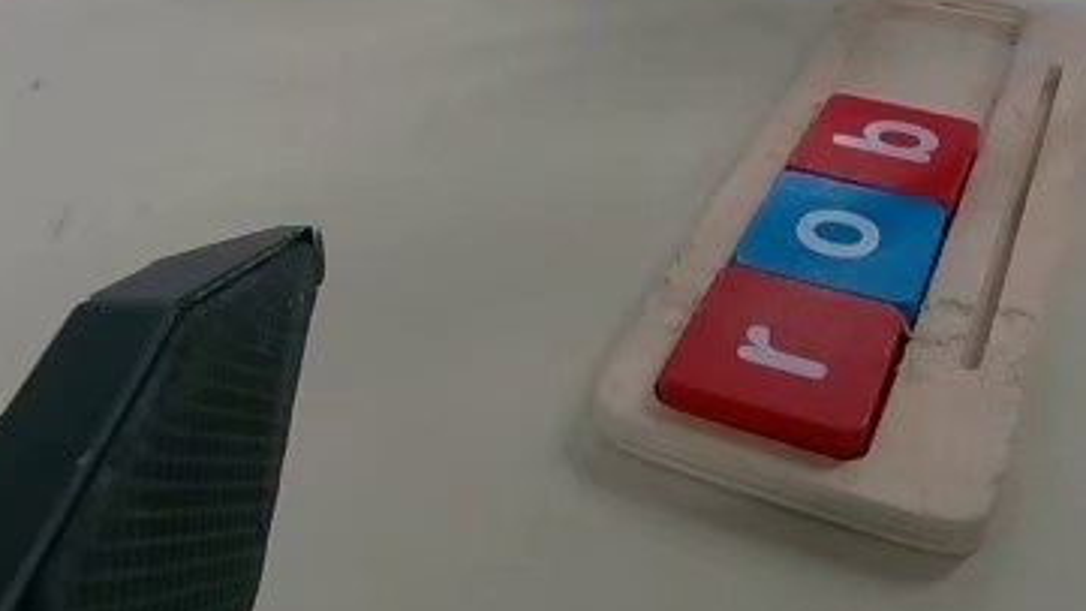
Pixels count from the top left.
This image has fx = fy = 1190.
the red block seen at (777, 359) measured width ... 3.1 cm
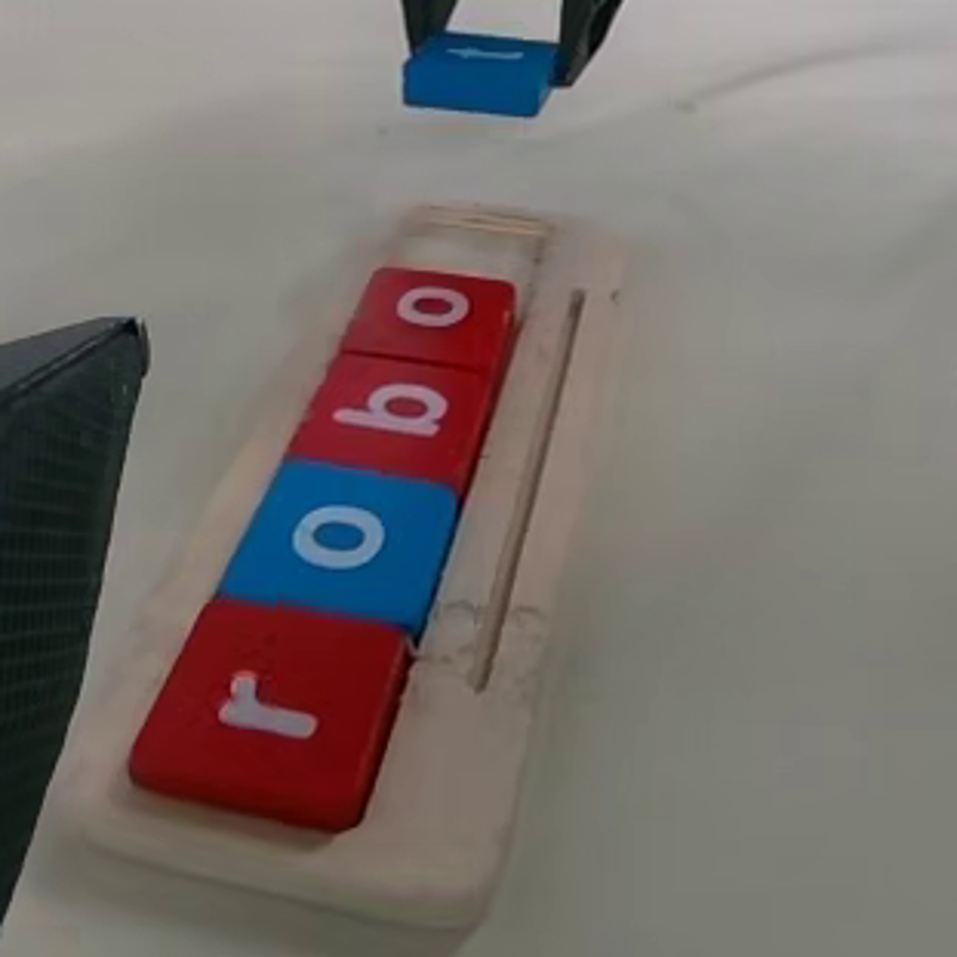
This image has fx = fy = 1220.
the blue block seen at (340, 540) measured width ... 3.2 cm
